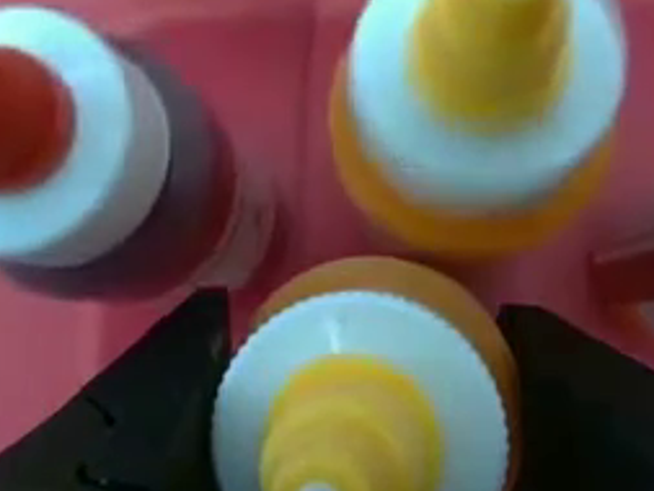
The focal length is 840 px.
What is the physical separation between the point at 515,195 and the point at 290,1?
4.10 inches

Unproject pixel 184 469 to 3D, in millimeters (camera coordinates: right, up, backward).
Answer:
(-11, -18, -67)

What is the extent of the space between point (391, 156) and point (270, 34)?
0.097m

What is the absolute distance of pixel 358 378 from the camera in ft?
0.242

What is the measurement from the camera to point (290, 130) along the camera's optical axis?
17.4cm

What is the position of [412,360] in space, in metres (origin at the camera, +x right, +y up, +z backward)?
(0.008, -0.010, -0.076)

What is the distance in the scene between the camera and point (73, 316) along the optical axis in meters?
0.176

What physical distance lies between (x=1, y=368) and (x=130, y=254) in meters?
0.092

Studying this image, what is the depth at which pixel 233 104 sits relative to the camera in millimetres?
176

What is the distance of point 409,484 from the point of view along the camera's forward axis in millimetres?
71

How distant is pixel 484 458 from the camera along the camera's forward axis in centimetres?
7.7

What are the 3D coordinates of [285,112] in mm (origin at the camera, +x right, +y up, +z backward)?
(-9, 28, -174)

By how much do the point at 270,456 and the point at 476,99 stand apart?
0.127 feet

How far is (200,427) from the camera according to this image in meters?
0.073

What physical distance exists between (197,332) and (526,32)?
0.045 metres

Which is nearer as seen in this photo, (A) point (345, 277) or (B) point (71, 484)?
(B) point (71, 484)

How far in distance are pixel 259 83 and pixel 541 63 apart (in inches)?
4.16

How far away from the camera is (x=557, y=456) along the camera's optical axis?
0.084m

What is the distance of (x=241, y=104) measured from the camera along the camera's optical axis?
17.6 cm
